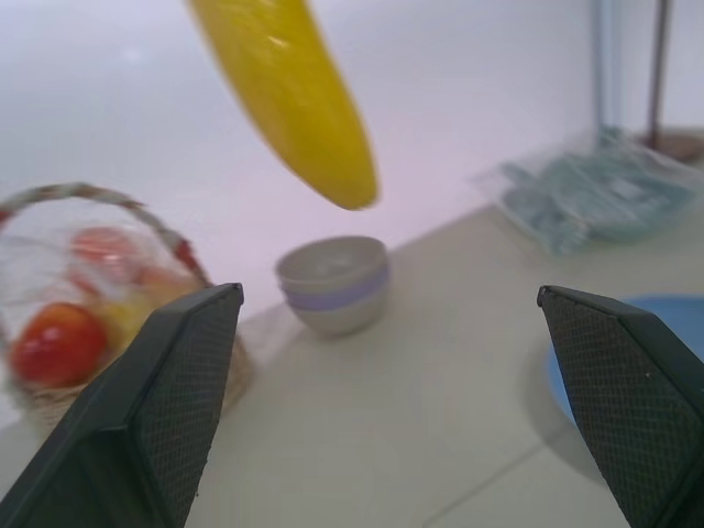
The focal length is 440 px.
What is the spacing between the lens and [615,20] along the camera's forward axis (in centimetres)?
74.4

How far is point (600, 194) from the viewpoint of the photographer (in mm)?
529

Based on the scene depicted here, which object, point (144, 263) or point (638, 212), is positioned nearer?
point (144, 263)

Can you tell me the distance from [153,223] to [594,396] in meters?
0.382

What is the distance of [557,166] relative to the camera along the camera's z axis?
0.599 m

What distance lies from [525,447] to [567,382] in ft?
0.851

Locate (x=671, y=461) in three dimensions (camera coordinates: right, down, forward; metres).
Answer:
(0.046, 0.029, 0.062)

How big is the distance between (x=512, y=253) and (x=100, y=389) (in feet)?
1.857

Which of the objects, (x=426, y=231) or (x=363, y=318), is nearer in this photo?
(x=363, y=318)

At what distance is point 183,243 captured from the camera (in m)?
0.407

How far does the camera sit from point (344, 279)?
465 mm

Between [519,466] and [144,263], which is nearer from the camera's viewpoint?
[519,466]

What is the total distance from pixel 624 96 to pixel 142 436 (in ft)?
3.243

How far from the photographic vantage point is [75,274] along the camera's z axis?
0.375 m

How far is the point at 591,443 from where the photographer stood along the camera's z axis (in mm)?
84

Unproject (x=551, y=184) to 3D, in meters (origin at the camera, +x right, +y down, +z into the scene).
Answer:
(0.270, -0.111, 0.585)

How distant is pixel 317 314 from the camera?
0.480 metres

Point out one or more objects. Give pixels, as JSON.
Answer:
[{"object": "banana", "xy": [290, 92]}]
